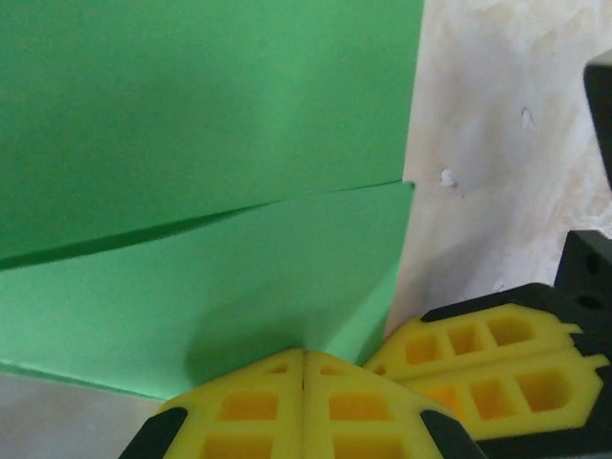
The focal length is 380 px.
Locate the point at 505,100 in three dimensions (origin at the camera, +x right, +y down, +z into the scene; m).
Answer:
(0.068, -0.044, 0.123)

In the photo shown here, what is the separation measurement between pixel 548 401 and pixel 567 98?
131 millimetres

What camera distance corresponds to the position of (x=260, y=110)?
63 mm

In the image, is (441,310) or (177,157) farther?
(441,310)

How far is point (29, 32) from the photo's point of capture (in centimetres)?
4.2

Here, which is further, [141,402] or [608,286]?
[608,286]

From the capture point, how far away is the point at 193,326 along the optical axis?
0.219 ft

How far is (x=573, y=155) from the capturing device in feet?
0.603

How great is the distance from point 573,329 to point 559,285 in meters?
0.043

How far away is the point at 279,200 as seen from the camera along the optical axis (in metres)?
0.072

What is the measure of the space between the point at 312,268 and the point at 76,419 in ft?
0.166

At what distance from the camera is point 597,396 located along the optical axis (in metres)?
0.078

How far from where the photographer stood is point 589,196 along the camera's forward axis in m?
0.226

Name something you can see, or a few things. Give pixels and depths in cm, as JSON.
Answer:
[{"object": "sheet", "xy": [191, 124], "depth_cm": 5.6}]

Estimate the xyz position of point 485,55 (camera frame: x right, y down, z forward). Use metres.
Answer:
(0.054, -0.051, 0.108)

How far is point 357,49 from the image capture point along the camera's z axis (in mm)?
73

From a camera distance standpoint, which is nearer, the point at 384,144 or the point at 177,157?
the point at 177,157

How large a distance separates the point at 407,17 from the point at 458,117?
38mm
